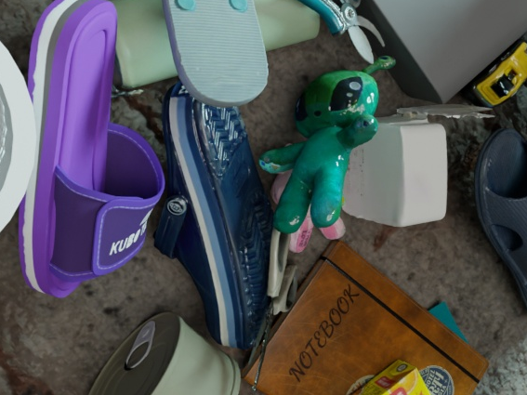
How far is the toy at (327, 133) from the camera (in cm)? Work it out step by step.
Edge pixels: (372, 63), (296, 233)
Physical span ≈ 16.4 cm
Apparent span = √((372 − 296)² + (233 − 63)²) = 186 px
Focal length ≈ 850 px
Distance from the camera = focal length × physical span ÷ apparent span = 850 × 16.4 ÷ 186 = 74.9 cm
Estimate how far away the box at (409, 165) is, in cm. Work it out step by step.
Edge pixels: (343, 210), (490, 111)
Physical span ≈ 17.2 cm
Apparent span = √((490 − 343)² + (210 − 111)²) = 177 px
Distance from the camera = focal length × physical span ÷ apparent span = 850 × 17.2 ÷ 177 = 82.6 cm
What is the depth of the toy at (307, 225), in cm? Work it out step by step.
Edge pixels: (277, 173), (304, 250)
Physical span ≈ 7.7 cm
Apparent span = √((304 − 277)² + (250 − 173)²) = 82 px
Distance from the camera = focal length × physical span ÷ apparent span = 850 × 7.7 ÷ 82 = 79.8 cm
